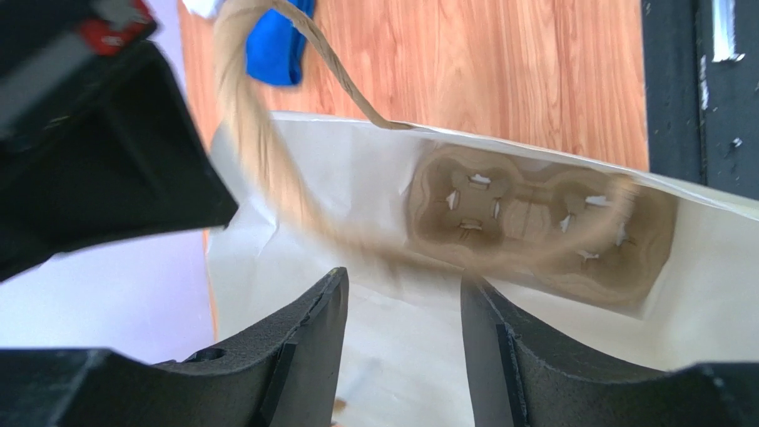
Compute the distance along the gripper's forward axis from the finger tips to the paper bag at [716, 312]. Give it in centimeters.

8

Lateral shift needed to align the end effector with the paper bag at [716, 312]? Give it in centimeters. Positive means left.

-25

